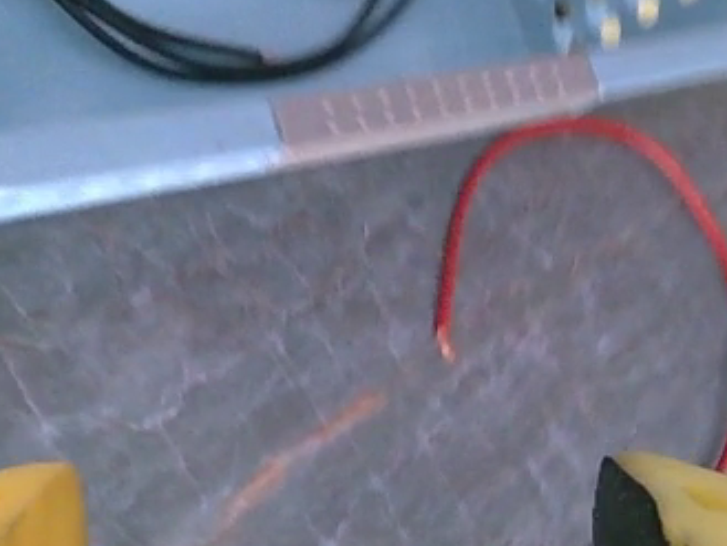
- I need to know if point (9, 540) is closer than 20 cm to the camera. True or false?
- True.
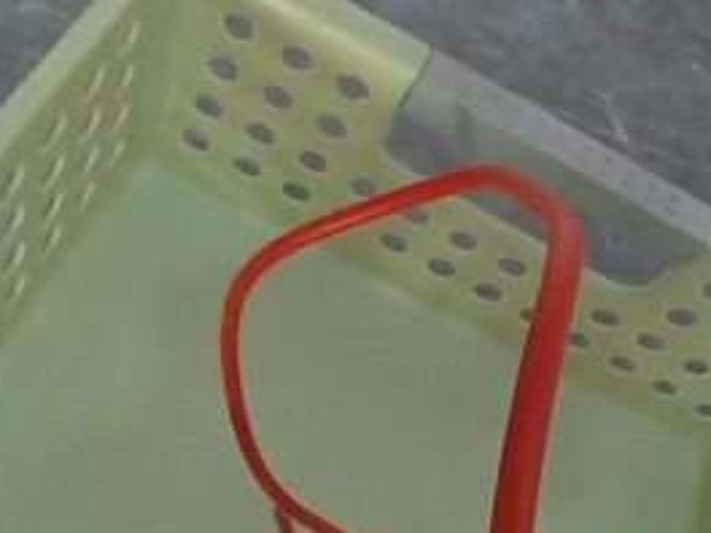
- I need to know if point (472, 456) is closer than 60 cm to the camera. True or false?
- True.
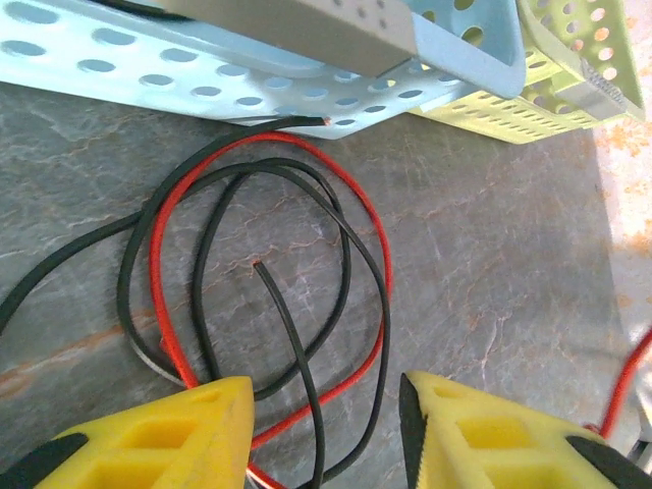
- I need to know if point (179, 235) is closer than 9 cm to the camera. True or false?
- False.
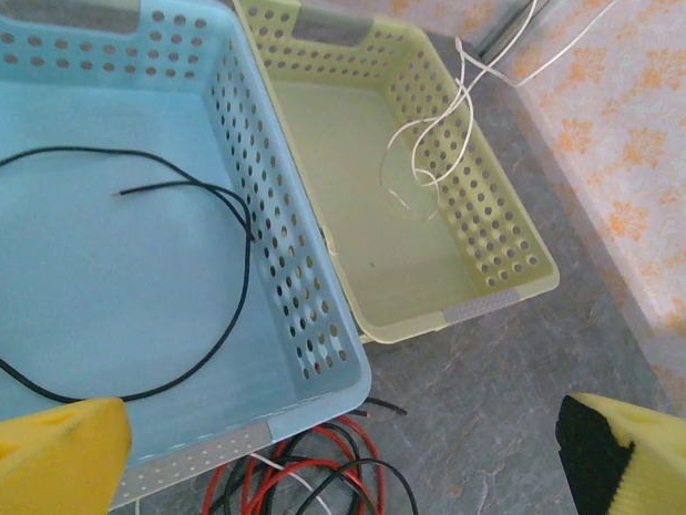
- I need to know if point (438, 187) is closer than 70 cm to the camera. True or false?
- True.
